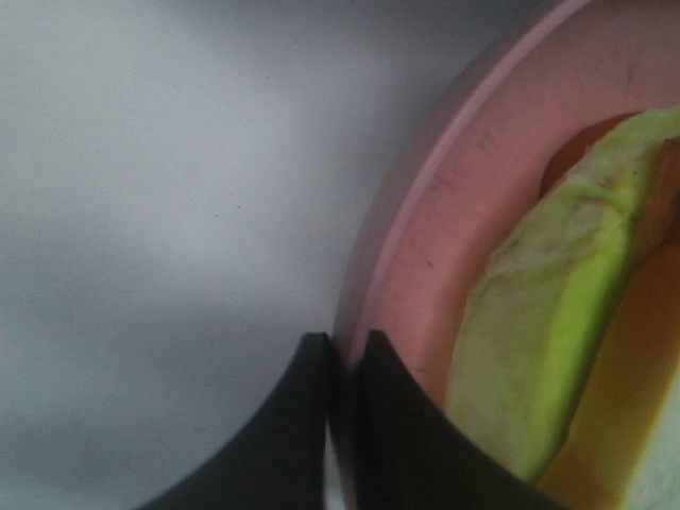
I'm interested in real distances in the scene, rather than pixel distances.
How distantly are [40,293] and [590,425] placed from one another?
17.8 cm

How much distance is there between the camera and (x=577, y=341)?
121mm

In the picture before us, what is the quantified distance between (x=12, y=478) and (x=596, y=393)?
0.205m

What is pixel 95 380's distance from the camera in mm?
205

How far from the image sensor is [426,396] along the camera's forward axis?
88mm

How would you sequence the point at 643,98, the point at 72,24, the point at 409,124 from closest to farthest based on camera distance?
the point at 643,98 → the point at 72,24 → the point at 409,124

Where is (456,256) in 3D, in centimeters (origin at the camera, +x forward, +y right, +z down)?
(12.9, 2.8, 0.5)

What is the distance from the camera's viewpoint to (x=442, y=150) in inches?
3.79

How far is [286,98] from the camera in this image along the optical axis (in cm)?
21.0

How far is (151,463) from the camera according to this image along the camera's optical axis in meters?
0.222

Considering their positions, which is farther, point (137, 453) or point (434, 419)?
point (137, 453)

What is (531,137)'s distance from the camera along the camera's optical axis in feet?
0.411

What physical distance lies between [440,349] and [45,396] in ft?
0.499

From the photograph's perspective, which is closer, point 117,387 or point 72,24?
point 72,24

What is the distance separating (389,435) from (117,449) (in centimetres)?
17.7

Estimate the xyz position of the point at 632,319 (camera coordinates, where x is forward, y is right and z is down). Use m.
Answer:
(0.119, 0.065, 0.019)

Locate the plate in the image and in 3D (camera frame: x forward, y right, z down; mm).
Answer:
(456, 211), at (125, 27, -5)

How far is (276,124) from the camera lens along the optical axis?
21.1cm
